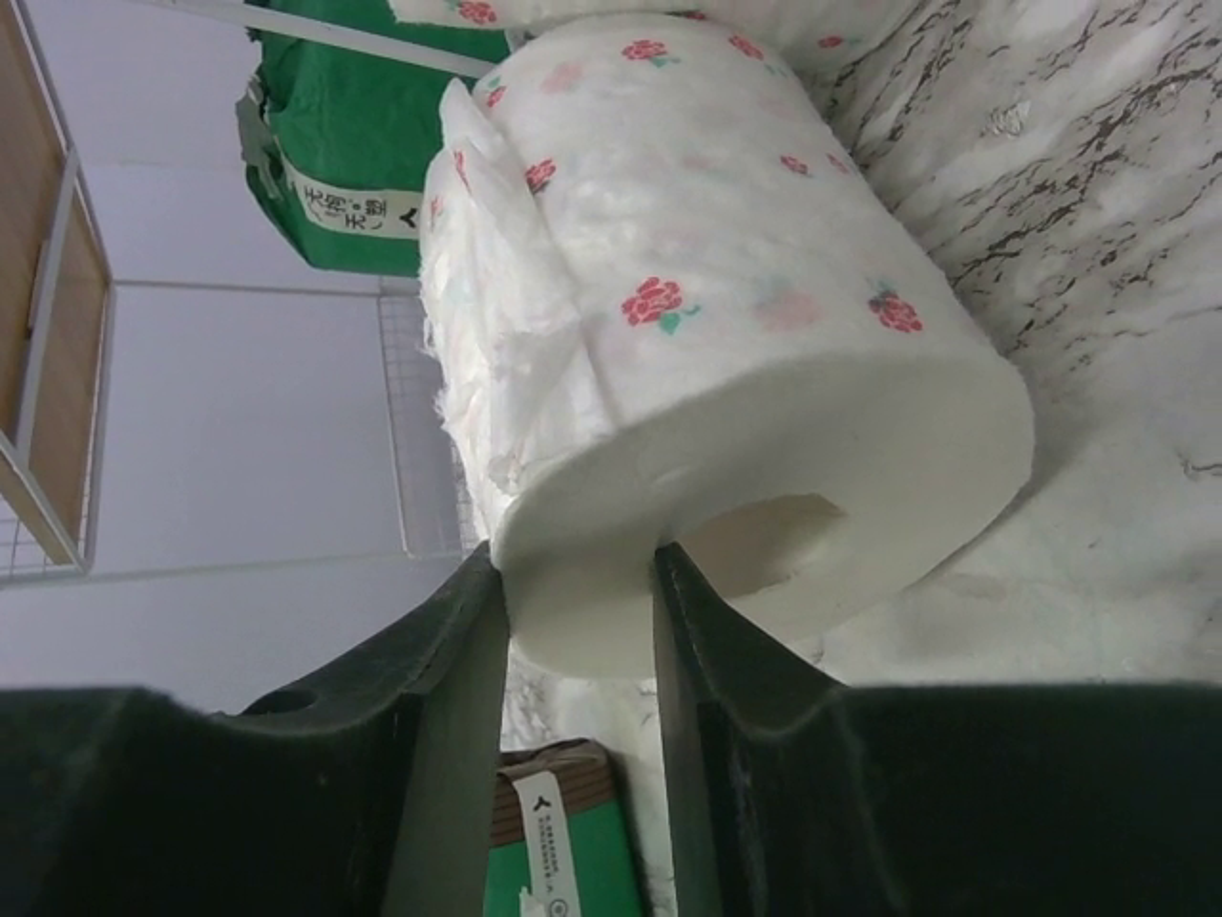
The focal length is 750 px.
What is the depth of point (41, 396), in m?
0.325
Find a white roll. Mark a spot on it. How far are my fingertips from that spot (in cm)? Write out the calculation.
Where the fingertips would meet: pixel (585, 562), depth ≈ 14.9 cm
White roll: pixel (697, 344), depth ≈ 11.0 cm
Ahead = object depth - fingertip depth = 11.0 - 14.9 = -3.9 cm
Right of the fingertips ≈ 1.8 cm
Down from the fingertips ≈ -3.7 cm
Distance = sqrt(ahead^2 + right^2 + down^2) = sqrt((-3.9)^2 + 1.8^2 + (-3.7)^2) = 5.7 cm
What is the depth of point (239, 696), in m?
0.650
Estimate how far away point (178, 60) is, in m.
0.648
